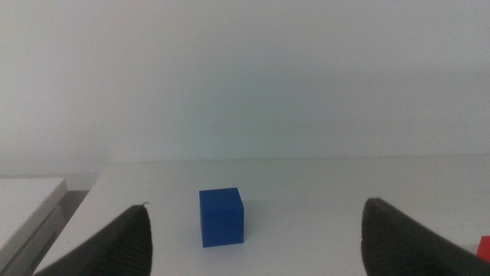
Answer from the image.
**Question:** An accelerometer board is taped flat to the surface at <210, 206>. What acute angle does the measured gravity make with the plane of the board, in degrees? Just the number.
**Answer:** 88

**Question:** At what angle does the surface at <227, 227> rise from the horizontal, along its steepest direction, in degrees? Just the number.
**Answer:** 86

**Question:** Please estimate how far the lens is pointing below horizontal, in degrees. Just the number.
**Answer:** 22

